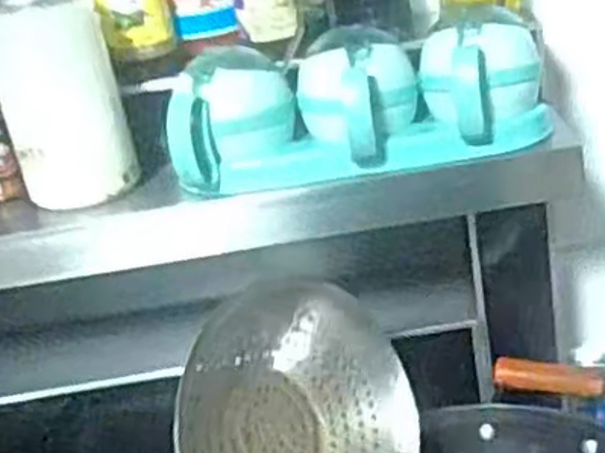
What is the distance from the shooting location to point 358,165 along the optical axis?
2.200ft

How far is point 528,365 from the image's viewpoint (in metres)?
0.794

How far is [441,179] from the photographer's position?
778mm

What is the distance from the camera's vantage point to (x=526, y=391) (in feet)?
2.581

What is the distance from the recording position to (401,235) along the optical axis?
3.069 ft

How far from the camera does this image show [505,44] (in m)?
0.664

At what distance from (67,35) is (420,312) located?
0.435 m

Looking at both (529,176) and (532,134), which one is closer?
(532,134)

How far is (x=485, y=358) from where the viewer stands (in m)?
0.846

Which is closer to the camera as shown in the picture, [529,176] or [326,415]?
[326,415]

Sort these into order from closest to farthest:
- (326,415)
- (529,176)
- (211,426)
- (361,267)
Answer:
1. (211,426)
2. (326,415)
3. (529,176)
4. (361,267)

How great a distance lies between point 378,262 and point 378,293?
0.030 metres

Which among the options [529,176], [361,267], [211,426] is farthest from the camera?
[361,267]

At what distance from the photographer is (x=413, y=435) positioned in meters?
0.717

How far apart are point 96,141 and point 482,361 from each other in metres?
0.382

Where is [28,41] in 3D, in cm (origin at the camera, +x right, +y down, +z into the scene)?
(-17.9, -12.1, 66.9)

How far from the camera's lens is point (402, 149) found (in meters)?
0.674

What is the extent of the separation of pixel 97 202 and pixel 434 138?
24.4 centimetres

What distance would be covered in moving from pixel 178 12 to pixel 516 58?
0.889 ft

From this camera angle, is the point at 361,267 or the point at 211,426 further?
the point at 361,267

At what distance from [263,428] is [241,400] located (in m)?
0.029

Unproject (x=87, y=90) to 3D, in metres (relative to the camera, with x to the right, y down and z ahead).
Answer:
(-0.146, -0.093, 0.689)

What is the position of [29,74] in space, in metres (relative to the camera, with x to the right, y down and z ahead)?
(-0.181, -0.101, 0.678)
